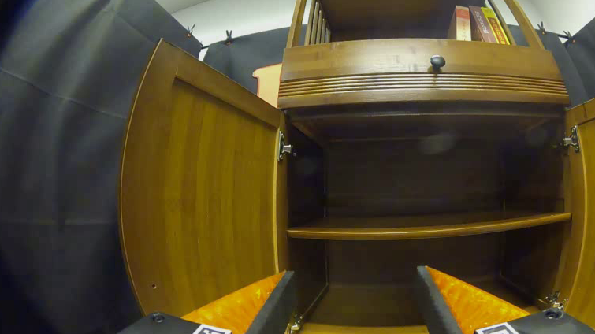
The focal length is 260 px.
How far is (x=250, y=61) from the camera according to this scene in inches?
45.47

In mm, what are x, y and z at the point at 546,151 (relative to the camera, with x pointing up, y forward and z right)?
(34, 348, 535)

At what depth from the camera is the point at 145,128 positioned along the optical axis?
0.197 m

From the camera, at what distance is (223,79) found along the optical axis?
292 millimetres

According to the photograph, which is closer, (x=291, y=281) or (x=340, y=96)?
(x=291, y=281)

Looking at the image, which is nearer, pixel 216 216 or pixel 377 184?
pixel 216 216

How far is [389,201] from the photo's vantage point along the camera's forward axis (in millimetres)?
713

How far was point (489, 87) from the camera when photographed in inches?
12.71

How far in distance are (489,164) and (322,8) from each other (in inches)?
33.63

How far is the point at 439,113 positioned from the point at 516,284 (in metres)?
0.599

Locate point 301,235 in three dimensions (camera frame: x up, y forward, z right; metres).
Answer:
(-0.135, 0.427, 0.003)

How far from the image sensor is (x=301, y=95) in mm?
432

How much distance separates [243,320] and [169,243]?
15.6 cm

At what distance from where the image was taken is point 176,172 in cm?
23.5

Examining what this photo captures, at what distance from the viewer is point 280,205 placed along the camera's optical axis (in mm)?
421

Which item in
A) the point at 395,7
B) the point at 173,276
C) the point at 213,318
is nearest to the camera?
the point at 213,318

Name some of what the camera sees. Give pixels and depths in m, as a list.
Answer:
- small dark round knob [436,61]: 0.343 m
- hinges [281,149]: 0.429 m
- brown wooden double-door shoe cabinet [422,108]: 0.380 m

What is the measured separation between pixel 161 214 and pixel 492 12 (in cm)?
94.2
